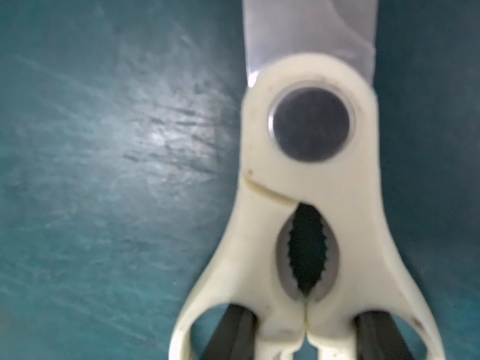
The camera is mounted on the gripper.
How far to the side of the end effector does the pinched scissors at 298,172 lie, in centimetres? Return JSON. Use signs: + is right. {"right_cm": -0.2}
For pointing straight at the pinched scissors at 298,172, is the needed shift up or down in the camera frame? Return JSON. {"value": "up"}
